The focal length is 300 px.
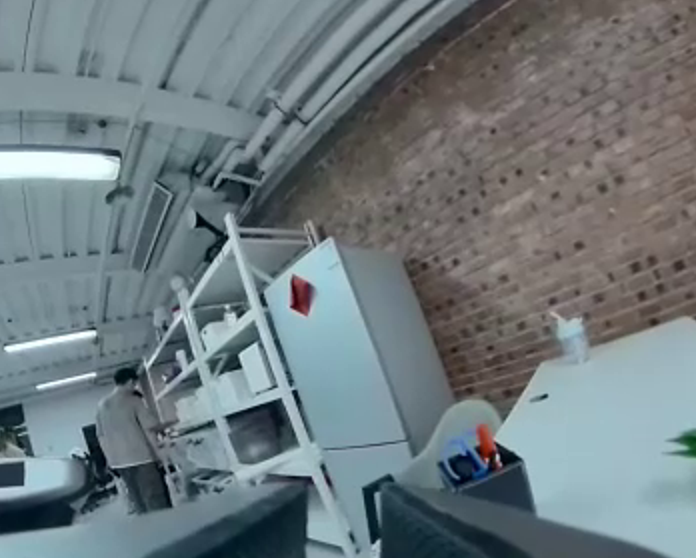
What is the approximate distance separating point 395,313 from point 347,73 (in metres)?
1.359

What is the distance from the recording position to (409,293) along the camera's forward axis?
149.9cm

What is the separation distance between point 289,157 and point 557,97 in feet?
5.682

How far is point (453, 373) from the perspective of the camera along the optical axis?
1.485 metres

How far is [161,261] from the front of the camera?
2723mm

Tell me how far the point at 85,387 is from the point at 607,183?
24.804 ft

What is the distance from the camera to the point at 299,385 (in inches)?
53.00

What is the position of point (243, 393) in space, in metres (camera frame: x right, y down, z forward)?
(-0.692, 0.730, 1.815)

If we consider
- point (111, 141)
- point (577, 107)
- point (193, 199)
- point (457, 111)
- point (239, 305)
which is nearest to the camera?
point (577, 107)

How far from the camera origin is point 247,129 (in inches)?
78.43

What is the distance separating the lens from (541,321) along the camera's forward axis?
121.6 centimetres

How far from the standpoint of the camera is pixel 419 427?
1.085m

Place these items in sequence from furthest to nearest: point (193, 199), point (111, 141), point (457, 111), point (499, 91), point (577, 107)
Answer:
point (193, 199) > point (111, 141) > point (457, 111) > point (499, 91) > point (577, 107)

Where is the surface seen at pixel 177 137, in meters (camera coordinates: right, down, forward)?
(-1.209, -1.055, 1.966)

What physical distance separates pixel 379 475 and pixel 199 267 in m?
2.835

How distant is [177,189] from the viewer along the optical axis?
2.097m

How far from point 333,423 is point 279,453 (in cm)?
86.6

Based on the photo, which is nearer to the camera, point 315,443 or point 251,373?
point 315,443

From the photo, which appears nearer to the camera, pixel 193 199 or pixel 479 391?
pixel 479 391

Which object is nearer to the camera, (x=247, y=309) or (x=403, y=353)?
(x=403, y=353)

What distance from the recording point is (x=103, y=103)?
131.3 centimetres

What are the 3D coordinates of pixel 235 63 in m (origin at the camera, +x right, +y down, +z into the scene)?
(-0.681, -1.356, 1.664)

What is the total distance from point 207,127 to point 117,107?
21.82 inches
